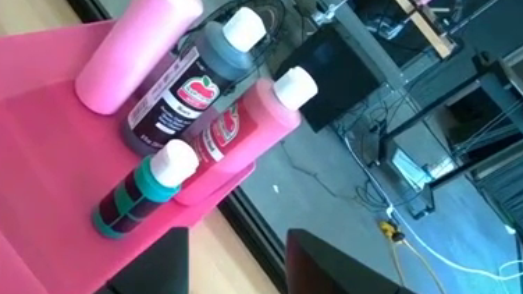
> hand left of the tall pink bottle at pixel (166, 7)? Answer yes or no.
No.
> Say right or left: which way should the pink tray at pixel (4, 159) move to be centred horizontally in this photo?
Right.
> is the tall pink bottle down or up from the pink tray at pixel (4, 159) in the frame
Up.
